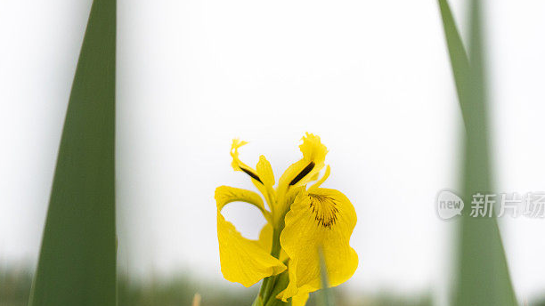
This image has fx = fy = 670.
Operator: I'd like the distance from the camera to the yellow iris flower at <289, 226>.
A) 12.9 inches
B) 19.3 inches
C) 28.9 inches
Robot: A)
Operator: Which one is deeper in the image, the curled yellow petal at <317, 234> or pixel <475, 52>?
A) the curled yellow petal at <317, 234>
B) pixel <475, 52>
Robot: A)
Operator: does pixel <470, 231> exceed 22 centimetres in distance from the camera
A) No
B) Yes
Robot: A)
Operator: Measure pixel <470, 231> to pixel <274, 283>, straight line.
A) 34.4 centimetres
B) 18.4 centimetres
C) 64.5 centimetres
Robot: B)
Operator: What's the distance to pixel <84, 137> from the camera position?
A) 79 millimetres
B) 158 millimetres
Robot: B)
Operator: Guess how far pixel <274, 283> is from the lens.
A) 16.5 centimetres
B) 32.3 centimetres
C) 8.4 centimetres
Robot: B)
